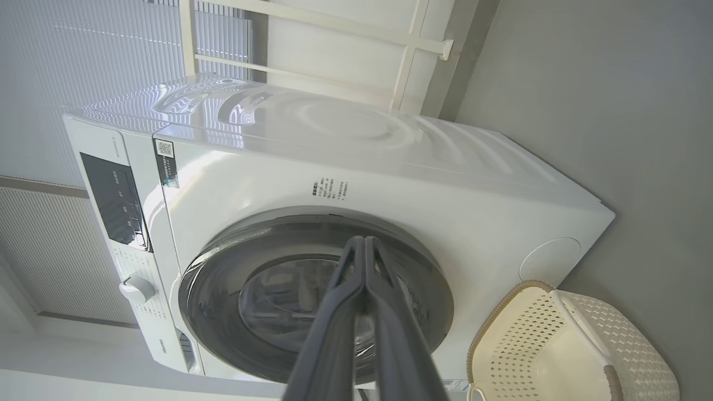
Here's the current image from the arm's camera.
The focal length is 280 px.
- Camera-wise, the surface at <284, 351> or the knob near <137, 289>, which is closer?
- The knob near <137, 289>
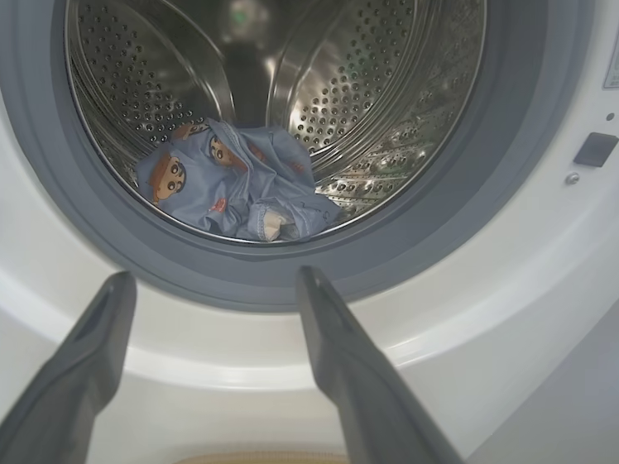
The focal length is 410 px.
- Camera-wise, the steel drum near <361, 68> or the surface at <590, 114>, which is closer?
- The surface at <590, 114>
